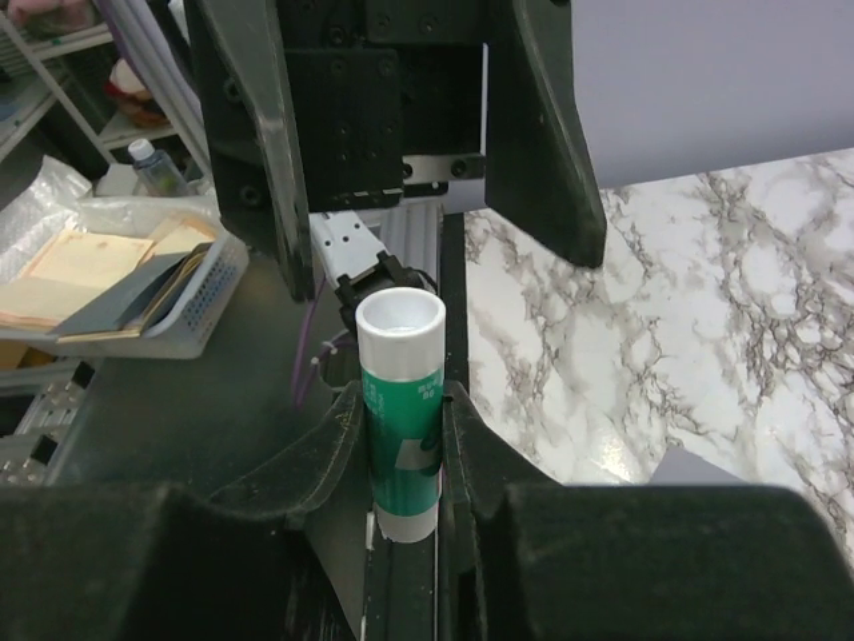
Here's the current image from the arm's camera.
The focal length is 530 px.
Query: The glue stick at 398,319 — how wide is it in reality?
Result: 0.7 inches
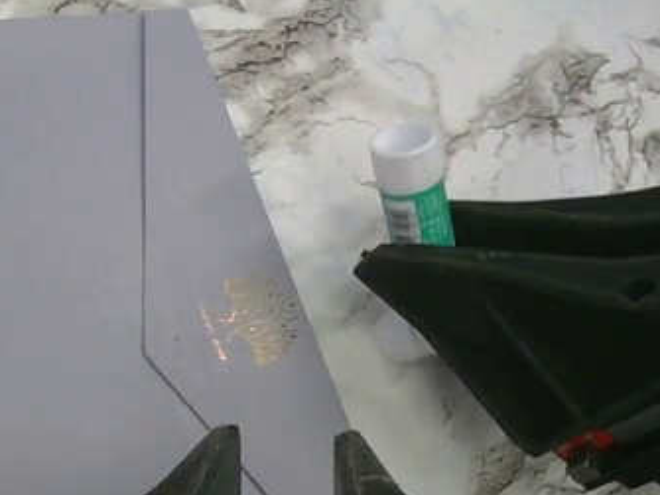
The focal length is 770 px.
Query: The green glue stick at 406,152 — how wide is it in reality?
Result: 0.7 inches
